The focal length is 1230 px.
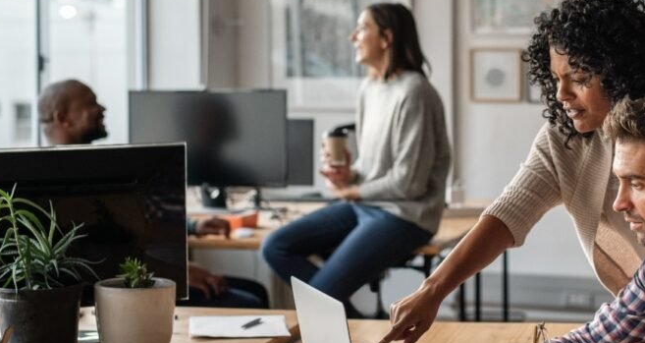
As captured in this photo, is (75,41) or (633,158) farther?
(75,41)

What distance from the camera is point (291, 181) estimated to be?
5.40m

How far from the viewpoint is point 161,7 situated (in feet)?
21.9

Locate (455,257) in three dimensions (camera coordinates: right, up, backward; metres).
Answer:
(0.28, -0.18, -2.55)

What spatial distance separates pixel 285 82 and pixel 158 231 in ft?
14.4

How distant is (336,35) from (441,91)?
674 millimetres

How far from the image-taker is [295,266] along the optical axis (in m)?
4.69

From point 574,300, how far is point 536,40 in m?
4.06

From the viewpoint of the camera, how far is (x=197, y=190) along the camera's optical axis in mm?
5636

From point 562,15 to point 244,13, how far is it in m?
4.58

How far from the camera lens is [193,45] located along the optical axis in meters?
6.64

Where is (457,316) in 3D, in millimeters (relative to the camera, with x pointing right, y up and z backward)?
(643, -691, -5808)

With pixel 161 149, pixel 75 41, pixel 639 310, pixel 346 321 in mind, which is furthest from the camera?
pixel 75 41

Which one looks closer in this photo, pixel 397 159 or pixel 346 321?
pixel 346 321

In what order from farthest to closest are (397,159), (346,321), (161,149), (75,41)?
1. (75,41)
2. (397,159)
3. (161,149)
4. (346,321)

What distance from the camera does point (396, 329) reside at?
234cm

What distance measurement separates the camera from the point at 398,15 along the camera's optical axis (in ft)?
15.5

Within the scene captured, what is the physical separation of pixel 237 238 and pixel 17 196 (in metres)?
2.30

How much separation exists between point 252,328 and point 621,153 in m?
1.01

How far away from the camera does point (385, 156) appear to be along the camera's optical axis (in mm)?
4723

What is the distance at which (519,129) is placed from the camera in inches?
257

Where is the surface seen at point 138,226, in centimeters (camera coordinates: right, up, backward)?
(-37, -11, -255)
